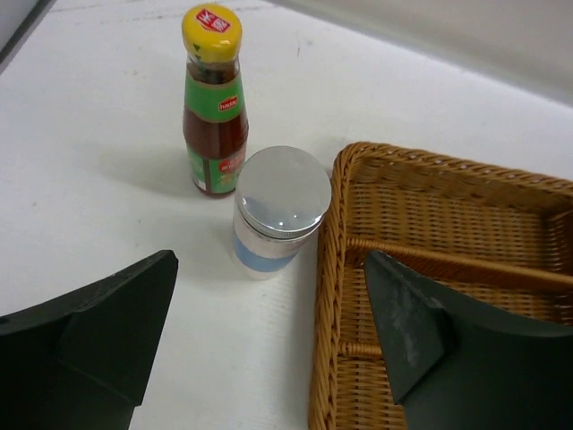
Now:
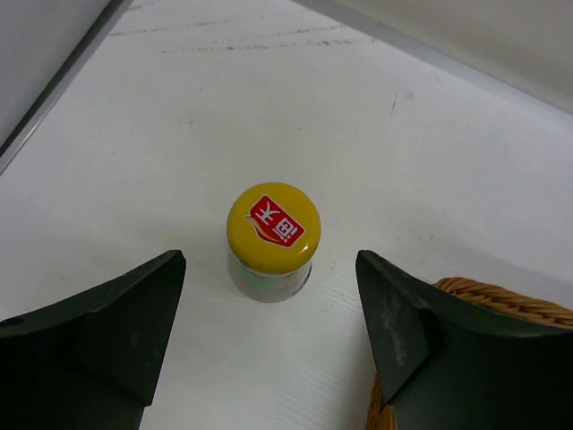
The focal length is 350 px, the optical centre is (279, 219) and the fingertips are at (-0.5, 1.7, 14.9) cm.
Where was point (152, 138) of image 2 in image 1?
[102, 87]
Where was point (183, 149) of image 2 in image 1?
[131, 93]
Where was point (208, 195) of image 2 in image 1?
[159, 126]
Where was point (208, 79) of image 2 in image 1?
[145, 40]
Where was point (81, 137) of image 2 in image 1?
[36, 92]
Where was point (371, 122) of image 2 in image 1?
[283, 63]
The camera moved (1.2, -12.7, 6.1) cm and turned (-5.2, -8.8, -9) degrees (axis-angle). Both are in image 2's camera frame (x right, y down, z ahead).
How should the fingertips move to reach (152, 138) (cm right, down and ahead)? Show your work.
Same point in image 1: (102, 87)
Lens distortion: small
Without the rotation = (102, 87) rotated by (5.2, 8.8, 9) degrees = (183, 37)
Parallax in y = 37 − 138 = -101 px
Pixels from centre = 37 − 219 = -182 px
Depth = (focal length × move down − pixels from centre × move ahead) / parallax = (350 × (-12.7) − (-182) × 6.1) / (-101) = (-4445 − (-1110.2)) / (-101) = -3334.8 / (-101) = 33.0 cm
Right of the camera = (x − centre x) × depth / focal length = (152 − 279) × 33.0 / 350 = -12.0 cm
Down from the camera = (y − centre y) × depth / focal length = (138 − 219) × 33.0 / 350 = -7.6 cm
From the fingertips = (right, down, depth) − fingertips = (-12.0, -7.6, 33.0) − (-0.5, 1.7, 14.9) = (-11.5, -9.3, 18.1) cm
Is that point where the fingertips would close? no
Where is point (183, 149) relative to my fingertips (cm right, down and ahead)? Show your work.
Same point in image 1: (131, 93)
Lens distortion: small
Without the rotation = (131, 93) rotated by (5.2, 8.8, 9) degrees = (210, 45)
Parallax in y = 45 − 149 = -104 px
Pixels from centre = 45 − 219 = -174 px
Depth = (focal length × move down − pixels from centre × move ahead) / parallax = (350 × (-12.7) − (-174) × 6.1) / (-104) = (-4445 − (-1061.4)) / (-104) = -3383.6 / (-104) = 32.5 cm
Right of the camera = (x − centre x) × depth / focal length = (183 − 279) × 32.5 / 350 = -8.9 cm
Down from the camera = (y − centre y) × depth / focal length = (149 − 219) × 32.5 / 350 = -6.5 cm
From the fingertips = (right, down, depth) − fingertips = (-8.9, -6.5, 32.5) − (-0.5, 1.7, 14.9) = (-8.4, -8.2, 17.6) cm
Is that point where the fingertips would close? no
